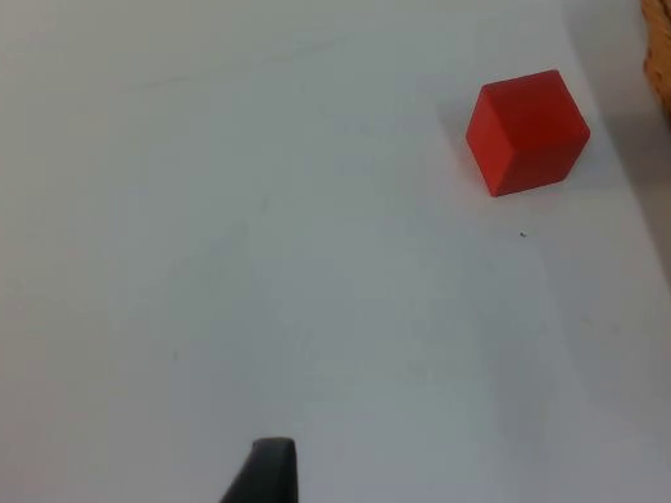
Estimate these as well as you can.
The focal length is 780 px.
[request] Can you tell how far the red cube at (x=527, y=132) is from the camera (inches)?
[reply] 17.4 inches
[request] Estimate the distance between the camera and the spot at (x=513, y=84). Use inches.
[reply] 18.0 inches
[request] Looking at this photo, is the spot at (x=535, y=472) farther from the camera than the spot at (x=398, y=238)?
[reply] no
[request] Please tell me the depth of the spot at (x=8, y=279) as seen from the camera. Use inches.
[reply] 17.1 inches
